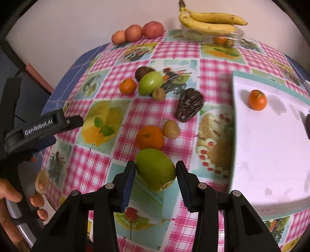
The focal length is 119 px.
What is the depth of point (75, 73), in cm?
42.5
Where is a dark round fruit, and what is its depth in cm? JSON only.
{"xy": [142, 72], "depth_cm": 21.7}
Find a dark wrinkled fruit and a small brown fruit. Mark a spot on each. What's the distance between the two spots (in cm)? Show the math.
Dark wrinkled fruit: at (189, 104), depth ~ 16.5 cm
Small brown fruit: at (170, 129), depth ~ 16.1 cm
Offset in the image plane ~ 4.6 cm
Depth offset = 16.5 - 16.1 = 0.4 cm
Total distance = sqrt(offset in the image plane**2 + depth offset**2) = sqrt(4.6**2 + 0.4**2) = 4.6 cm
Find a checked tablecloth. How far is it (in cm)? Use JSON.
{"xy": [180, 52], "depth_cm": 24.8}
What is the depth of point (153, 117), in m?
0.202
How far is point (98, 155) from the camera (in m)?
0.203
